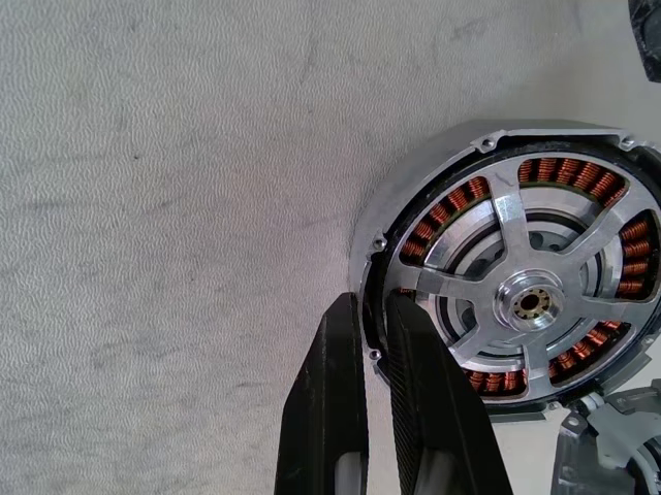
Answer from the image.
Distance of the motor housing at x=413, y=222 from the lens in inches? 3.8 inches
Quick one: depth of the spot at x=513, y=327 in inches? 4.0 inches
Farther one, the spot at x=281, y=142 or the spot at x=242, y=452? the spot at x=242, y=452
